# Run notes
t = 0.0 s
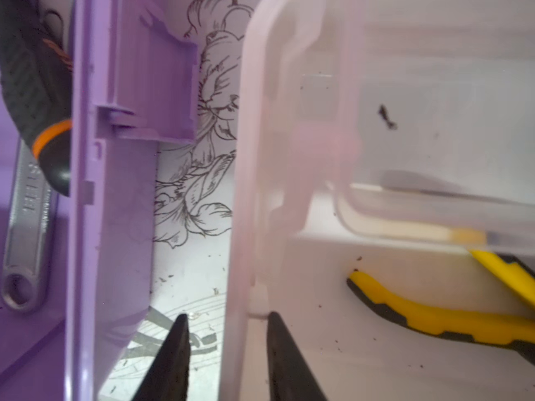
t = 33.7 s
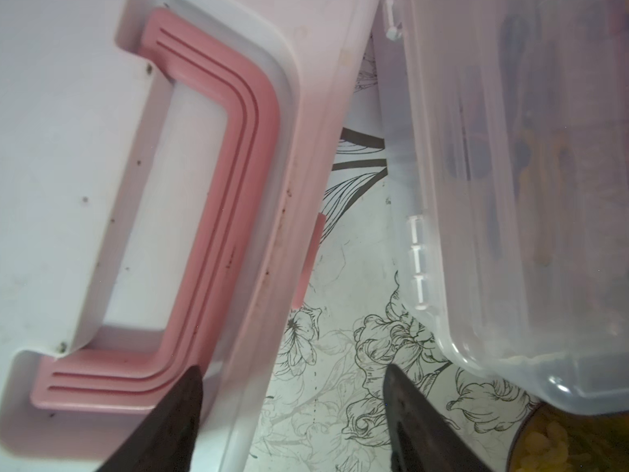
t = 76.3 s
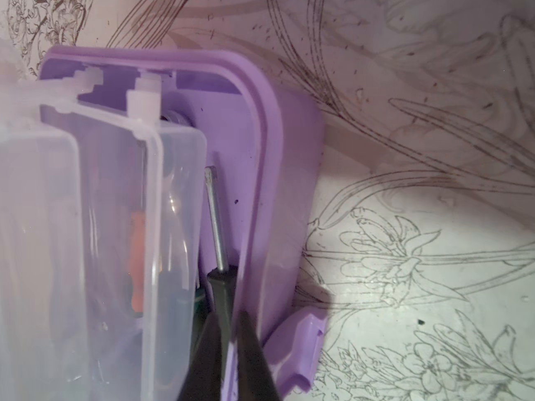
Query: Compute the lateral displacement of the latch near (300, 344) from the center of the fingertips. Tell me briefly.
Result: Roughly 4 centimetres right.
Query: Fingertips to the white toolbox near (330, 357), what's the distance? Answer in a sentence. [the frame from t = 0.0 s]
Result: It's 9 centimetres.
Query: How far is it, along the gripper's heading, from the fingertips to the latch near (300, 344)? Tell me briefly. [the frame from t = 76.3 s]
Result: 3 centimetres.
